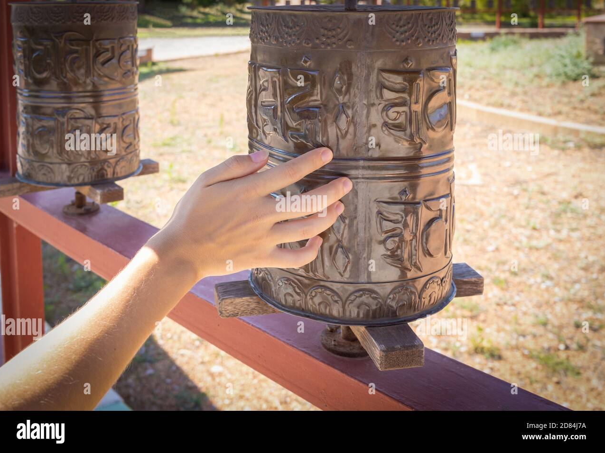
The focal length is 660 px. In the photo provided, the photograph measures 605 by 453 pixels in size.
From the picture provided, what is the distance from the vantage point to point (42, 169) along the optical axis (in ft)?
7.20

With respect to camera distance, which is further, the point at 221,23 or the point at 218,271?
the point at 221,23

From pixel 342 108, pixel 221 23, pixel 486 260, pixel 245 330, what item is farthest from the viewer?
pixel 221 23

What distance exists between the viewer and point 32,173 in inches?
87.1

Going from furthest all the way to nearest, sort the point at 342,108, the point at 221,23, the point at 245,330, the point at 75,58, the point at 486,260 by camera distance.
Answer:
the point at 221,23
the point at 486,260
the point at 75,58
the point at 245,330
the point at 342,108

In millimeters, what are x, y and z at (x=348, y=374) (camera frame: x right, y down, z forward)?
(101, 326, 1451)

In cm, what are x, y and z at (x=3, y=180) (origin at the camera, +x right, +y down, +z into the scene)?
(-111, -17, 243)

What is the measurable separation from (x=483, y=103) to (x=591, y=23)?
2.60 meters

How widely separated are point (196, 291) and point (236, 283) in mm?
416

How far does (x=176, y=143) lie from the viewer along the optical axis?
8.41 meters

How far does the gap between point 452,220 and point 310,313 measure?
1.15 feet

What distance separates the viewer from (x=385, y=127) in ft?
3.91

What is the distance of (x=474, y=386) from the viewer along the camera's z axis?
1.41 m

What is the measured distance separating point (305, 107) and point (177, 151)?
7.14 metres

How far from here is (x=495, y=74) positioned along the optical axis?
1058 centimetres

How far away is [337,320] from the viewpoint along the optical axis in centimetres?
131

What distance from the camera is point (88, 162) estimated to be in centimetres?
220

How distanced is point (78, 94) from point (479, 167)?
231 inches

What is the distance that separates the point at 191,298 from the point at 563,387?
293 centimetres

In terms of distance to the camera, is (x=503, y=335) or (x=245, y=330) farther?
(x=503, y=335)

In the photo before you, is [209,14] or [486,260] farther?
[209,14]

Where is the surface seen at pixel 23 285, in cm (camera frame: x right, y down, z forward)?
(-138, 29, 325)

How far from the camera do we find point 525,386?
401cm
